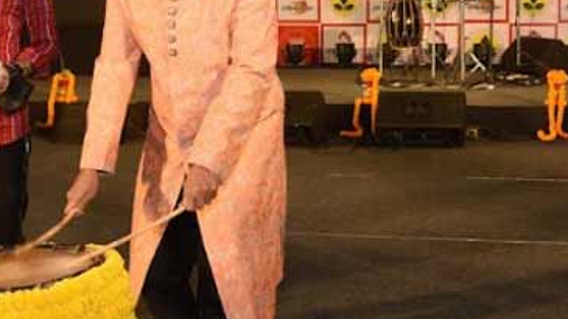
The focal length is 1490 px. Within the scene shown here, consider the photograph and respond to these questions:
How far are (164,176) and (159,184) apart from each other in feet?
0.09

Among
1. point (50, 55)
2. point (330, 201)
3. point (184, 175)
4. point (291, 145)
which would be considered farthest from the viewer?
point (291, 145)

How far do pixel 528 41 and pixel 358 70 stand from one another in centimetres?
157

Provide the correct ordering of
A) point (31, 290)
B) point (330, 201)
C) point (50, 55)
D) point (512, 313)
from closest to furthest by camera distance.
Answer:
point (31, 290)
point (50, 55)
point (512, 313)
point (330, 201)

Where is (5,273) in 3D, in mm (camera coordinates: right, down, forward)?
(-529, 216, 2815)

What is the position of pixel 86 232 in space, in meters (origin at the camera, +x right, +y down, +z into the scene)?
(-0.89, 0.33, 6.72)

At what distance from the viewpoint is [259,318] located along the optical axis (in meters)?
3.42

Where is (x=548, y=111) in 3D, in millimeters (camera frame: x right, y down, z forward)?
(1834, -333, 10440)

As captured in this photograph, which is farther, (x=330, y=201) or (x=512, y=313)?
(x=330, y=201)

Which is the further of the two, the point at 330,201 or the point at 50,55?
the point at 330,201

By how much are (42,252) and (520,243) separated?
12.4 feet

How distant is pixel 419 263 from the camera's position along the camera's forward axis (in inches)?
236

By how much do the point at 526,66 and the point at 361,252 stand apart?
7.24 m

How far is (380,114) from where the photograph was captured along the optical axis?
9.94 m

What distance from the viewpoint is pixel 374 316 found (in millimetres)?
5075

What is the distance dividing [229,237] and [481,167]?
586 cm

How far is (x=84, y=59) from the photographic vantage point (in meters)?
14.8

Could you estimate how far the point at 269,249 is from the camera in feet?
11.3

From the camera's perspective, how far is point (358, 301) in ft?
17.4

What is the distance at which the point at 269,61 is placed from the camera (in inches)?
130

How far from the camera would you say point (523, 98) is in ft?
36.7

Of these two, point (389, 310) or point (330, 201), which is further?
point (330, 201)

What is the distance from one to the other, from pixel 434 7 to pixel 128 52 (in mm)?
9816
